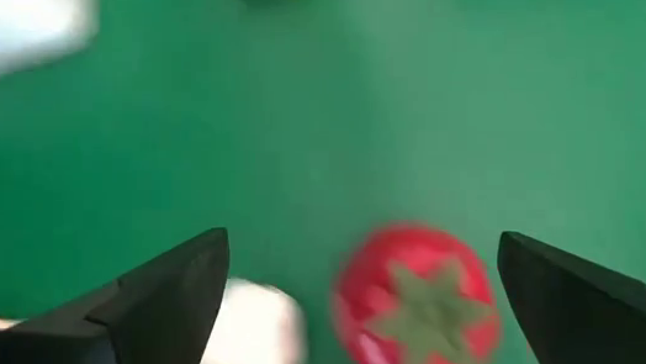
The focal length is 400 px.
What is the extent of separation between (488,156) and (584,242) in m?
0.06

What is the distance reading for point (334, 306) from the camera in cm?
21.1

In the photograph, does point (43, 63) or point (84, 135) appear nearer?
point (84, 135)

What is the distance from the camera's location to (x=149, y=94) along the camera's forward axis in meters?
0.27

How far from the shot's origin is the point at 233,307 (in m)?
0.19

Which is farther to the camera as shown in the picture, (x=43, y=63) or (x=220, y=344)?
(x=43, y=63)

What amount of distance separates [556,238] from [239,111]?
0.19m

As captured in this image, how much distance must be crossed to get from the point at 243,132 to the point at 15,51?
0.638ft

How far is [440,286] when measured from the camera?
14.7 centimetres

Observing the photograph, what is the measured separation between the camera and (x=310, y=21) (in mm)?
257

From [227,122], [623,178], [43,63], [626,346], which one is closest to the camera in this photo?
[626,346]

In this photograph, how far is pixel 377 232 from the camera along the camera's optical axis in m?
0.21

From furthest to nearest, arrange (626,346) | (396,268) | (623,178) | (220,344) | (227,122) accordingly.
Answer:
(227,122)
(623,178)
(220,344)
(396,268)
(626,346)

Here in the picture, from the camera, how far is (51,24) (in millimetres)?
281

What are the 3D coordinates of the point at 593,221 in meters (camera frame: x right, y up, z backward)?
(0.135, -0.020, -0.196)

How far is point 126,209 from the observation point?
249 millimetres

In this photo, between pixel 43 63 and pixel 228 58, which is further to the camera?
pixel 43 63

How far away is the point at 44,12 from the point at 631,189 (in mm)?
373

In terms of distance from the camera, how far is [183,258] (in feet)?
0.28

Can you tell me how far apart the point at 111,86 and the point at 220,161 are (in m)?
0.10

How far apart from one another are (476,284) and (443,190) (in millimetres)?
71

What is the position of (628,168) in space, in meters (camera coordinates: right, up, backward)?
(0.155, 0.007, -0.199)

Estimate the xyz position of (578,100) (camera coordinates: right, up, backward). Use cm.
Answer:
(13.8, 4.4, -21.2)
